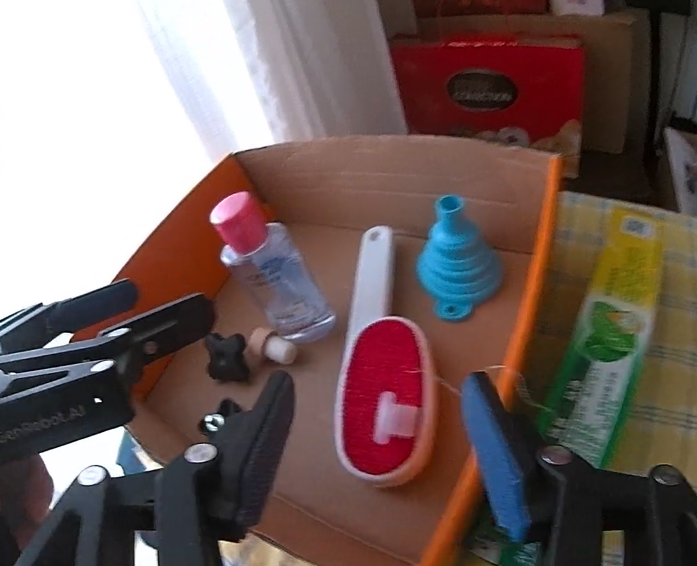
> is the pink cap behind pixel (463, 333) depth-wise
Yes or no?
no
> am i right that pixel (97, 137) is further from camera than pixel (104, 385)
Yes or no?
yes
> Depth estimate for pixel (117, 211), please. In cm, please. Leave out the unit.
38.7
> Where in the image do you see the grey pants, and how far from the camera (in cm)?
not in frame
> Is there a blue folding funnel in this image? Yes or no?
yes
